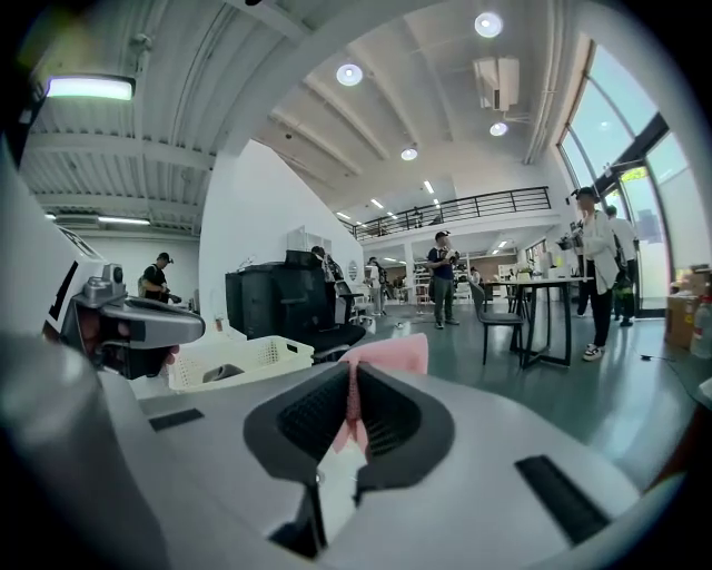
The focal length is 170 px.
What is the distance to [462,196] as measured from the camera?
4770 mm

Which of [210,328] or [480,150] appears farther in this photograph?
[480,150]

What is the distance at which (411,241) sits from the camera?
566.3cm

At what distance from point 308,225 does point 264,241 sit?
112.9 centimetres

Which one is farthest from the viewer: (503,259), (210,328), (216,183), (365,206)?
(365,206)

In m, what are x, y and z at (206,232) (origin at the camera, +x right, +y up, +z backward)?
(-1.508, 0.501, -1.302)

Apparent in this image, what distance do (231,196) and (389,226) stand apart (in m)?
5.82

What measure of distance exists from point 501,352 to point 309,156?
7551 millimetres

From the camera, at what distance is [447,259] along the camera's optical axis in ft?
8.33

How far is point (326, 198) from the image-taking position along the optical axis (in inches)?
289.64

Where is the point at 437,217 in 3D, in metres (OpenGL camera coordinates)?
(2.867, 2.307, -5.436)

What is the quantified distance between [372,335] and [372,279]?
1958 millimetres

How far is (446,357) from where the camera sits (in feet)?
5.02

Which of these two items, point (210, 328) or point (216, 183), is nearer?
point (210, 328)

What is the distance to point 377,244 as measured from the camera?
6467mm

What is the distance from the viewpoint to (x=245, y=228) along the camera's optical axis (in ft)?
7.40

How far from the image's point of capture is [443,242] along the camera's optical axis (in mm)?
2713

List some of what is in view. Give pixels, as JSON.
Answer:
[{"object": "pink towel", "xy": [389, 353]}]
